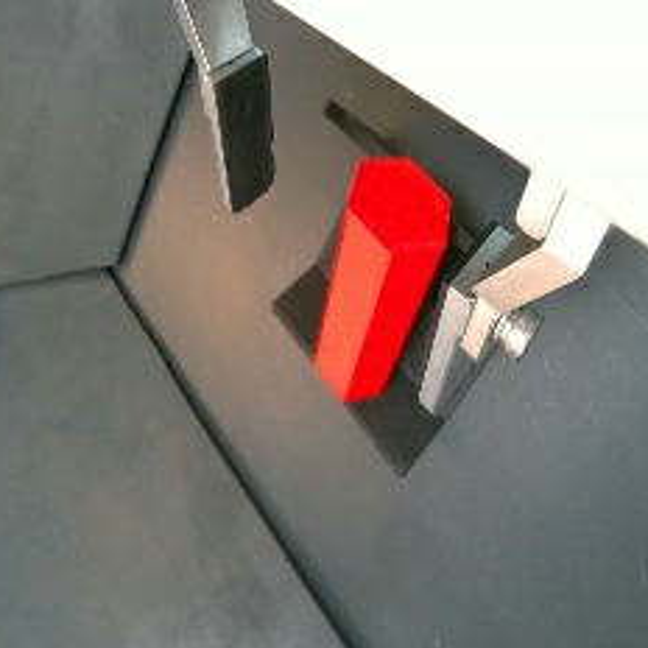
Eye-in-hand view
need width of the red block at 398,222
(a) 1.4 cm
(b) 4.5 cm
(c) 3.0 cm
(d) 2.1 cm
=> (b) 4.5 cm
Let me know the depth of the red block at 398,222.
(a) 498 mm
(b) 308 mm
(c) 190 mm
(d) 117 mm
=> (c) 190 mm
